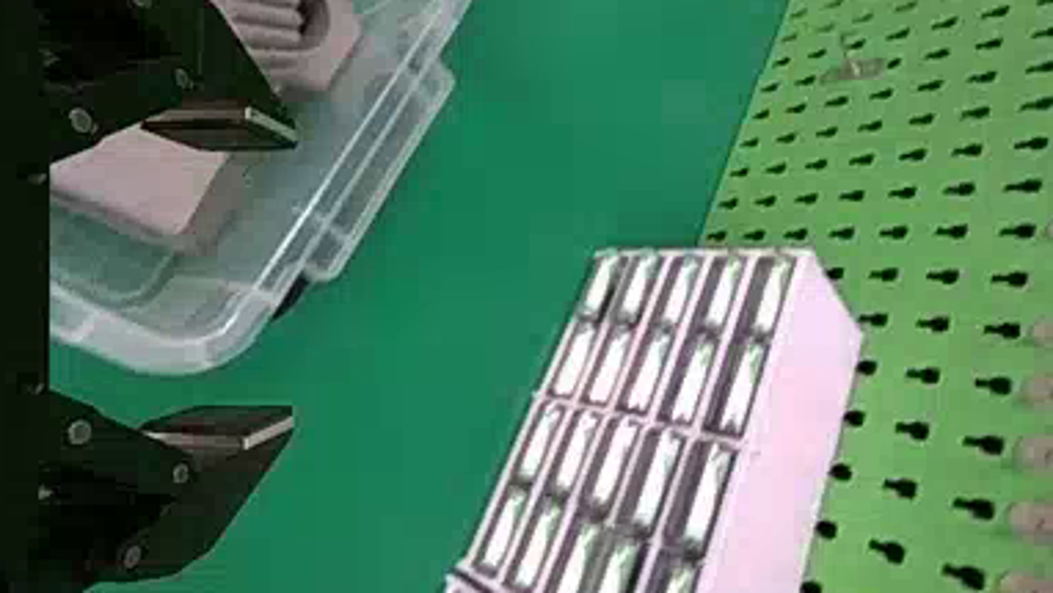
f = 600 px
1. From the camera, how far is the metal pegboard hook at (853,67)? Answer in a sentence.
It's 74.5 centimetres away.
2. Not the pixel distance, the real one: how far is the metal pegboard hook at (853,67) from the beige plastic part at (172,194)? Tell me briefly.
76.5 centimetres or so.
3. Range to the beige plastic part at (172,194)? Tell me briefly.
27.9 centimetres from the camera.
